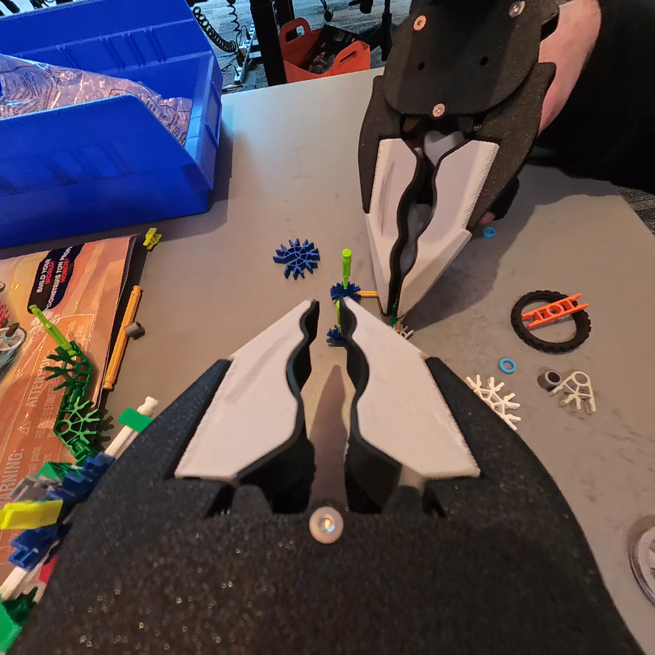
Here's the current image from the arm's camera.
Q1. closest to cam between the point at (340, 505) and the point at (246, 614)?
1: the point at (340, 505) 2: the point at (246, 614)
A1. 2

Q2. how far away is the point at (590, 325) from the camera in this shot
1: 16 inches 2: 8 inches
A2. 2

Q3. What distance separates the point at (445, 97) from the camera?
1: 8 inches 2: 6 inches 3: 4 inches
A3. 2

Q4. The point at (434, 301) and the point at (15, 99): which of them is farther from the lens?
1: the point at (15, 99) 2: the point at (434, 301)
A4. 1

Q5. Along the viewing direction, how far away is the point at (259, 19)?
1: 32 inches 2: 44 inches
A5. 2

